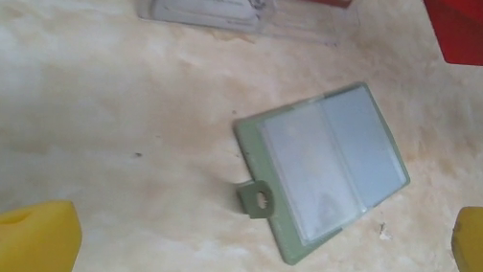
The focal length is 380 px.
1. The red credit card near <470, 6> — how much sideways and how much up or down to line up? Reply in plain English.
To center the red credit card near <470, 6> on the tool axis, the gripper moves 10.7 cm to the right and 2.3 cm up.
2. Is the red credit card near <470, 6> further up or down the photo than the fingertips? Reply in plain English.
In the photo, the red credit card near <470, 6> appears further up.
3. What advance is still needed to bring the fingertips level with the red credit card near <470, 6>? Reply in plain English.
The forward distance from the fingertips along the gripper's pointing direction to the red credit card near <470, 6> is 12.7 cm.
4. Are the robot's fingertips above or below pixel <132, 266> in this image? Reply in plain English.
In the image, the robot's fingertips are above pixel <132, 266>.
